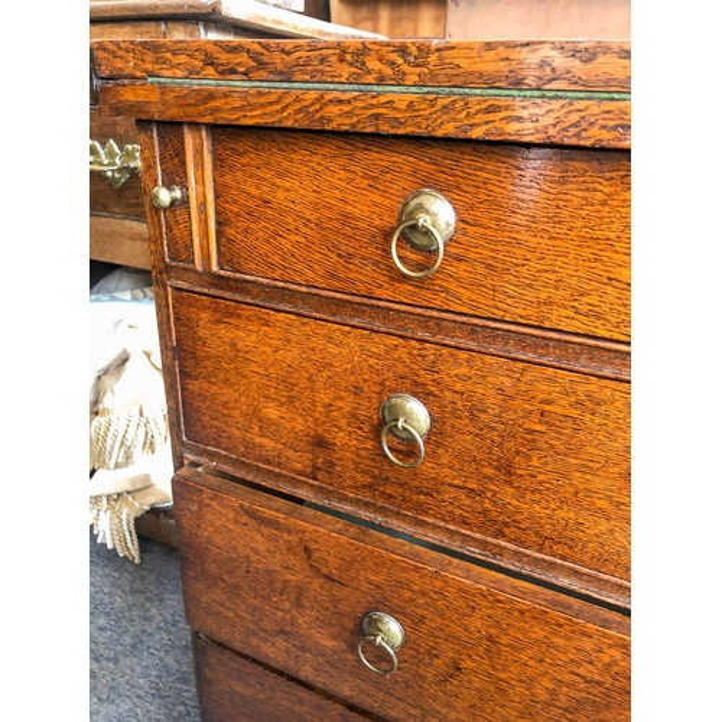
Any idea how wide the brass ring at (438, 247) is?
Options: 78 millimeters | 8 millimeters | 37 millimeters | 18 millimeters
37 millimeters
